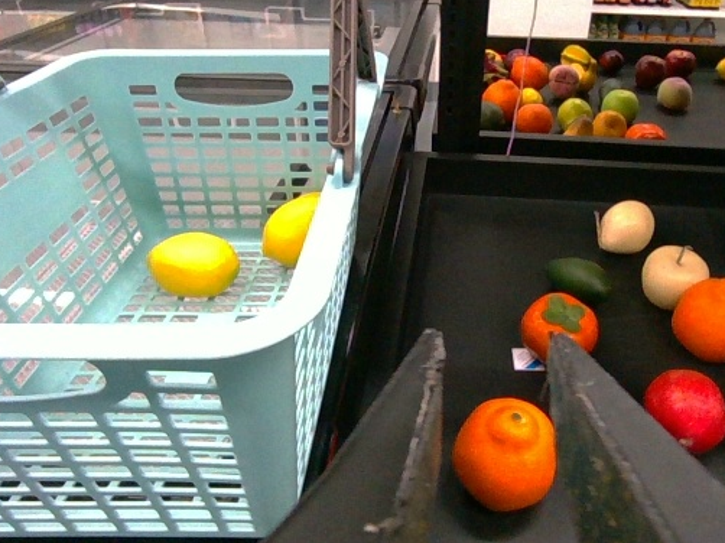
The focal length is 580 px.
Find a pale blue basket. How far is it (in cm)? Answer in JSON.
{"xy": [155, 354], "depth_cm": 19.0}
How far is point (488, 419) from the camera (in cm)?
50.4
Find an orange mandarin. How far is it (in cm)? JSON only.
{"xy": [503, 455], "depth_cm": 48.3}
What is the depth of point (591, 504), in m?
0.080
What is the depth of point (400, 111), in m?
0.905
